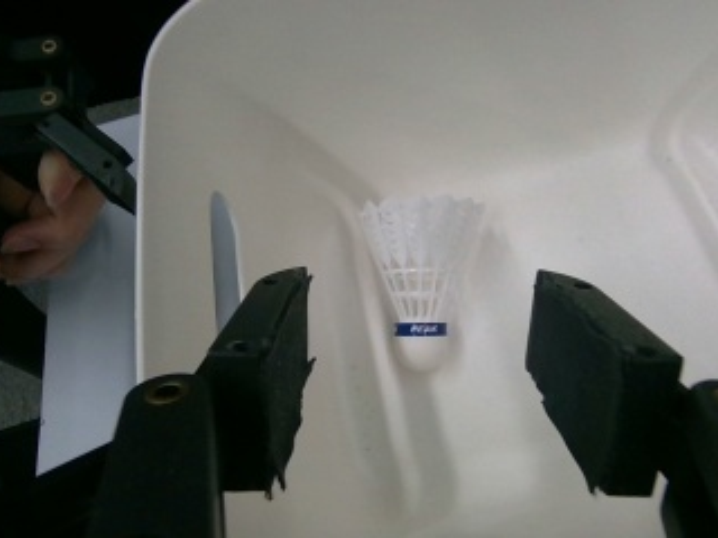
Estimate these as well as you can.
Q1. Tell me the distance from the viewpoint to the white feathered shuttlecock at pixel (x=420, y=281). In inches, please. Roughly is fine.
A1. 9 in

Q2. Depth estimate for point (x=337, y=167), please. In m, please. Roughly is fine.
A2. 0.25 m

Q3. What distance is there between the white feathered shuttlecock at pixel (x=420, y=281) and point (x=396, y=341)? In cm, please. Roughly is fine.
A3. 3 cm

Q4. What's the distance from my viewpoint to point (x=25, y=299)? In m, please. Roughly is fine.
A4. 0.37 m

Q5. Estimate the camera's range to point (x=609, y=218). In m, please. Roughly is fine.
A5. 0.25 m

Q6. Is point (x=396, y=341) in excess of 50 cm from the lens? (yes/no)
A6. No

